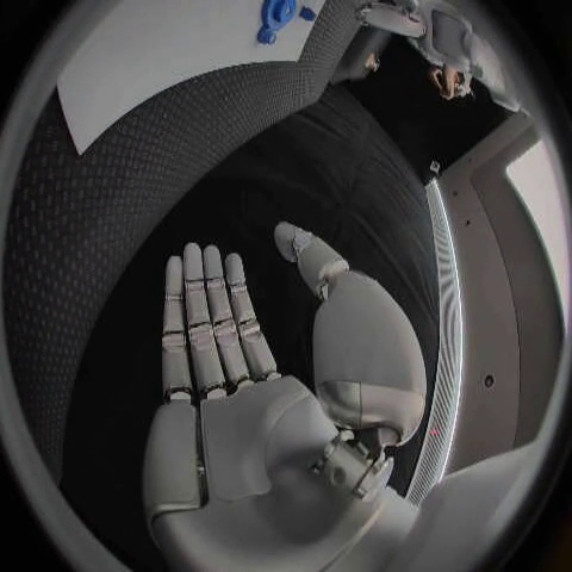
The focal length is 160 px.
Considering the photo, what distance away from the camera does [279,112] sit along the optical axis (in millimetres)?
330

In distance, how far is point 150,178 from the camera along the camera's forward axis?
0.448 ft

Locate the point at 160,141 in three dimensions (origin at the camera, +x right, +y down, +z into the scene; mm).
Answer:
(-134, -127, 119)

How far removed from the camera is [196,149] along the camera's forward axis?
7.19 inches

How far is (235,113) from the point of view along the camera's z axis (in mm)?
204

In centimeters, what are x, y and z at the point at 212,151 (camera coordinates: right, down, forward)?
(-11.6, -18.0, 22.2)

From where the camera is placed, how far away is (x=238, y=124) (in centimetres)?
23.3

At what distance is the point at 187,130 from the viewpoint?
0.478 ft

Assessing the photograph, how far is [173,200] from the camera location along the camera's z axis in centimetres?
20.2

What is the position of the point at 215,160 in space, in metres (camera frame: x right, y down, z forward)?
(-0.120, -0.180, 0.243)

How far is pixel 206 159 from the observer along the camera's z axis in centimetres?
22.0

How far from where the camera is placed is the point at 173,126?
0.12 meters
